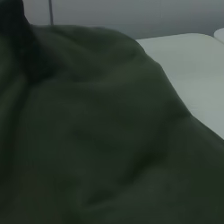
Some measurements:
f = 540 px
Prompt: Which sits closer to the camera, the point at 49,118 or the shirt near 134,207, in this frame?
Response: The shirt near 134,207 is closer to the camera.

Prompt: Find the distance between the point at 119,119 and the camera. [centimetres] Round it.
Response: It's 49 centimetres away.

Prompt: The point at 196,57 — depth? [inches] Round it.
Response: It's about 27 inches away.

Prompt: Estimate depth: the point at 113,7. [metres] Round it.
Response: It's roughly 0.78 metres from the lens.

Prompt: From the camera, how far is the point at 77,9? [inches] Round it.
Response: Close to 30 inches.

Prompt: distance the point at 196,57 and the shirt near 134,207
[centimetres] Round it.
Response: They're about 34 centimetres apart.

